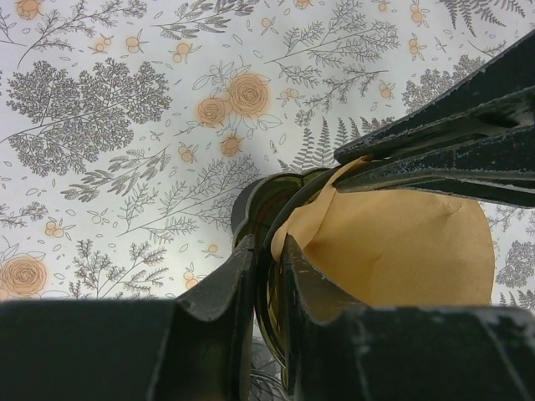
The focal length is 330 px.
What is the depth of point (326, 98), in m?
0.352
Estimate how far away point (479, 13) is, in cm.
37.9
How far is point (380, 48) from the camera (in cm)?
36.0
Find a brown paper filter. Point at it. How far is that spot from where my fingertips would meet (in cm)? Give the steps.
Where the fingertips would meet: pixel (268, 244), depth: about 14.9 cm
Brown paper filter: pixel (398, 246), depth: about 16.2 cm
Forward = object depth - fingertip depth = 16.2 - 14.9 = 1.3 cm
Right of the fingertips: about 6.5 cm
Down from the fingertips: about 0.3 cm
Straight-line distance = sqrt(forward^2 + right^2 + down^2) = sqrt(1.3^2 + 6.5^2 + 0.3^2) = 6.6 cm
